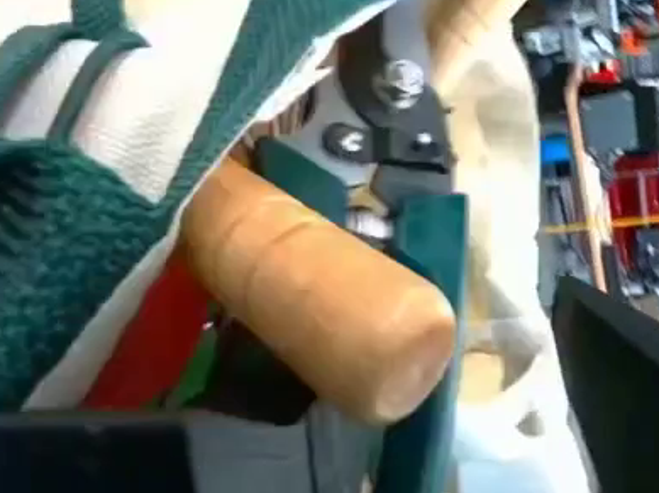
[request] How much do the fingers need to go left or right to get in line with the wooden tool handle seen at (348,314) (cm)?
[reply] 1.9 centimetres to the left or so.
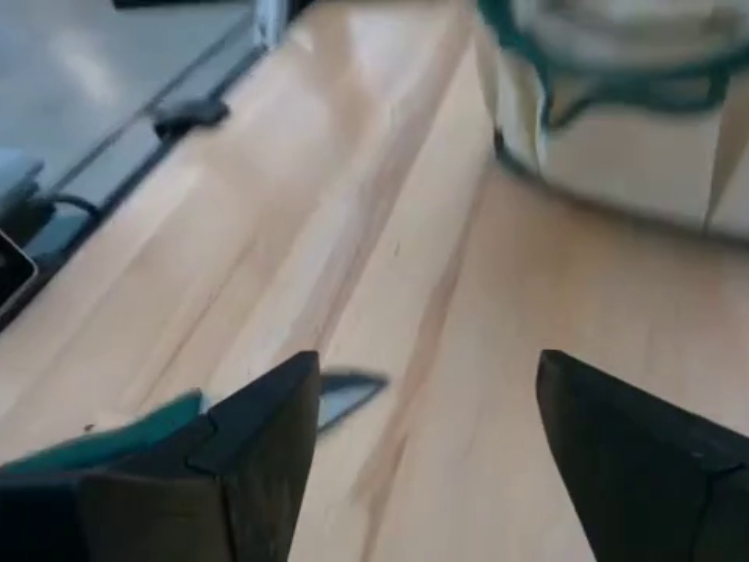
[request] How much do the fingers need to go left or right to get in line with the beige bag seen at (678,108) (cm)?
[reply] 10.0 centimetres to the right or so.
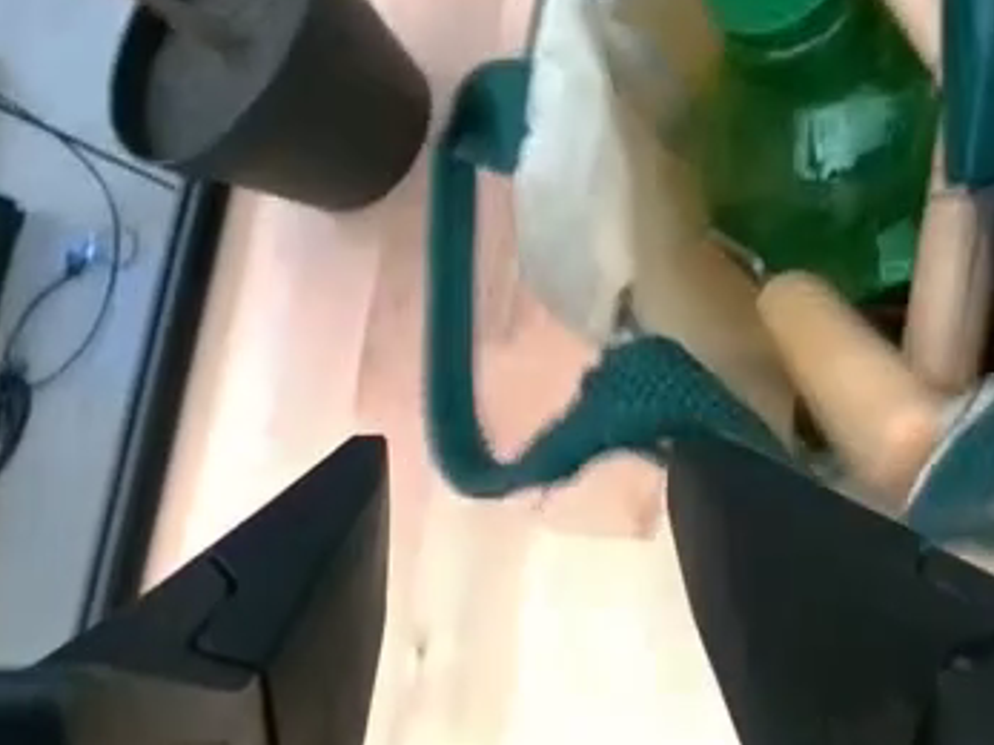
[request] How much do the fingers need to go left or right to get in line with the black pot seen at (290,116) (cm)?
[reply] 6.5 centimetres to the left or so.
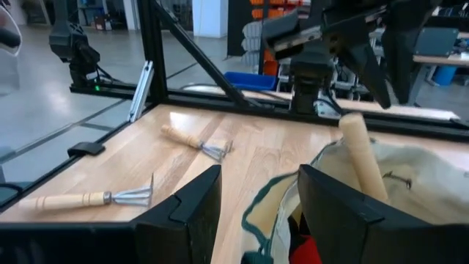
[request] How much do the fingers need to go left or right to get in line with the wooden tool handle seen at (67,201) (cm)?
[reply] 21.8 centimetres to the left or so.
